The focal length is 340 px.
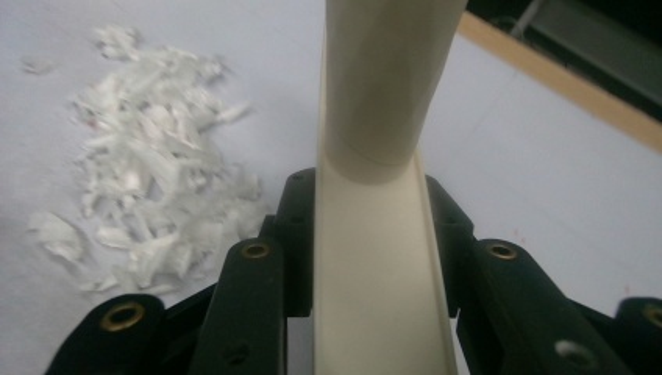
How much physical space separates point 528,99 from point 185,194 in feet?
0.980

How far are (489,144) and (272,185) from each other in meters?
0.173

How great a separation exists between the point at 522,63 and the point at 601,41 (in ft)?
4.123

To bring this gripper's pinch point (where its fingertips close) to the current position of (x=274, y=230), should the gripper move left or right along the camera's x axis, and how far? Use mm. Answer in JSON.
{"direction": "left", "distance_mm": 22}

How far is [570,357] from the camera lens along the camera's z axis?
0.160 feet

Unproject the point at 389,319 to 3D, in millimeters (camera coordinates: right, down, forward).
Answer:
(12, 27, 68)

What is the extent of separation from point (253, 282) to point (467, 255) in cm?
4.6

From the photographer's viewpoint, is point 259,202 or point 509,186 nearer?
point 259,202

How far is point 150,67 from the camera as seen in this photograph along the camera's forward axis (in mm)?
220

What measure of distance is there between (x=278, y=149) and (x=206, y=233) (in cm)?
7.1

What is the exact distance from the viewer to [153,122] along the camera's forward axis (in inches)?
8.14

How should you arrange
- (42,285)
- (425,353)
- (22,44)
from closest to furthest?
(425,353)
(42,285)
(22,44)

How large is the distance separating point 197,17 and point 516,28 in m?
1.502

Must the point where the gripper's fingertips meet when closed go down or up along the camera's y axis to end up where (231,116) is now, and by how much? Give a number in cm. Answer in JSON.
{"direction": "up", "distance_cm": 5.3}

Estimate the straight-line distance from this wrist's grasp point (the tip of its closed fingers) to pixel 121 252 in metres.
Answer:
0.125

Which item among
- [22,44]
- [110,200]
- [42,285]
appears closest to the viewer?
[42,285]

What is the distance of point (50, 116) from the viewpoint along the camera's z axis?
7.82 inches

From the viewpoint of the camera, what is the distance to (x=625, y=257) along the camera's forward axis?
0.231 metres

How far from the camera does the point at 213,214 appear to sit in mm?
186

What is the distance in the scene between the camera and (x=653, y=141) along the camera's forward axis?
0.340m

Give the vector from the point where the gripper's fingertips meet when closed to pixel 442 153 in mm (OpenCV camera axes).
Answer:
(73, -31, 135)

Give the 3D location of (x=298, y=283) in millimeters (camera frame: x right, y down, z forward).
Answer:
(-7, 22, 77)

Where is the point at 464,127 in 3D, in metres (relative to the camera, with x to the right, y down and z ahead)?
(0.106, -0.047, 0.268)

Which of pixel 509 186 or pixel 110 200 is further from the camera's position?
pixel 509 186

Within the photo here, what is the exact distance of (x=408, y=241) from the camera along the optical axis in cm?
7.9

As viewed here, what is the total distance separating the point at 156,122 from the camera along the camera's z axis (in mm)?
207

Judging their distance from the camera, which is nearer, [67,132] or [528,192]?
[67,132]
